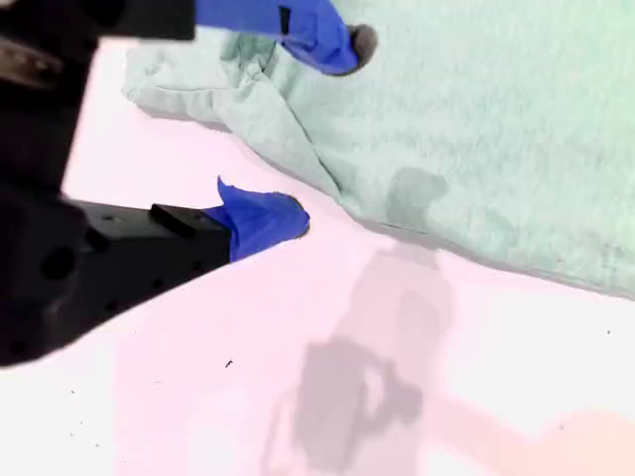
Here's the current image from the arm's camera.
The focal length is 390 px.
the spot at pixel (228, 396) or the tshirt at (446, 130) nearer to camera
the tshirt at (446, 130)
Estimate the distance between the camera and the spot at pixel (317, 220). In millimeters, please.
approximately 185 millimetres
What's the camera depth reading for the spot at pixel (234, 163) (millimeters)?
approximately 208 millimetres
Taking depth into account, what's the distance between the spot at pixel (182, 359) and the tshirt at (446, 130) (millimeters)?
approximately 176 millimetres
